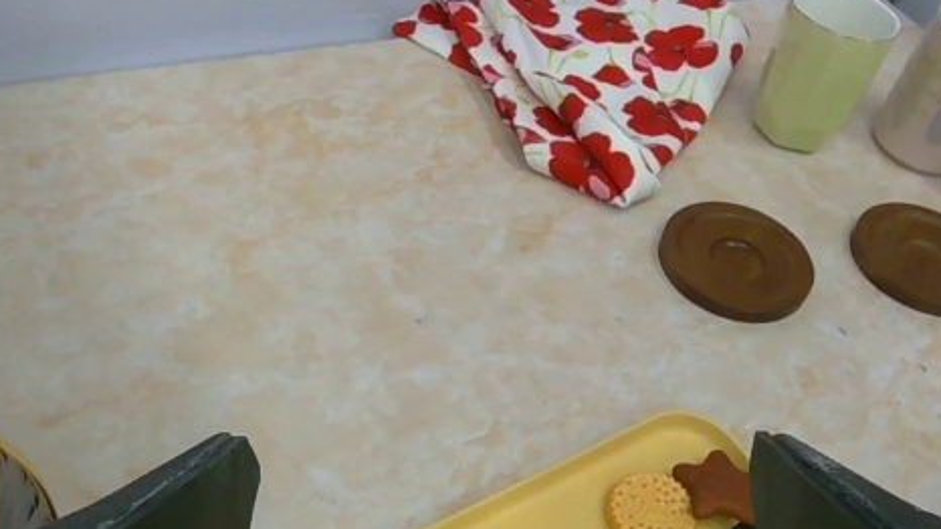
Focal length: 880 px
* **the brown star separation from fingertips:** 346 millimeters
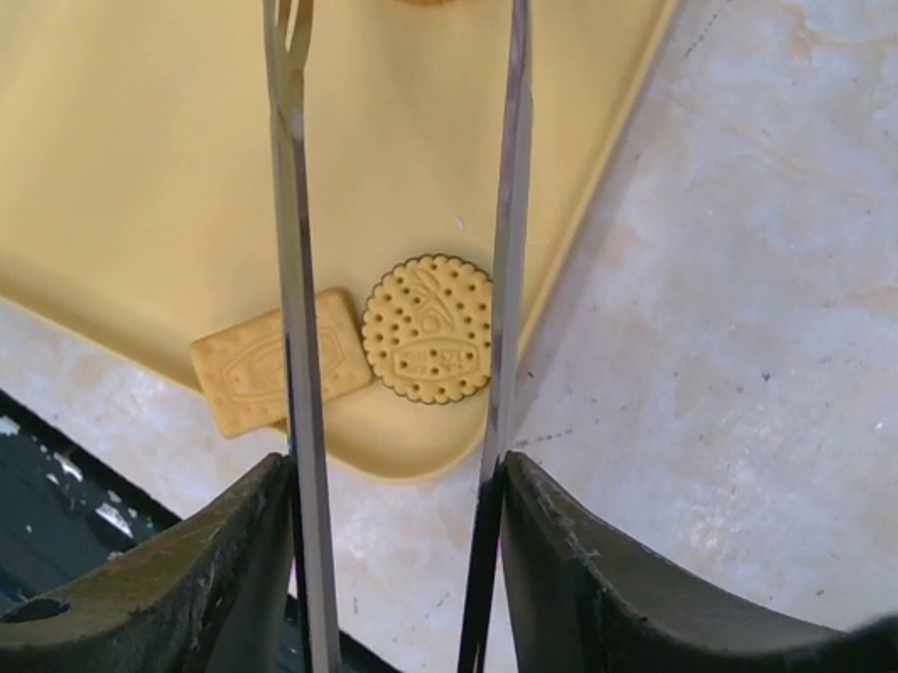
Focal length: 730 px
* **the rectangular biscuit separation from fingertips:** 114 millimeters
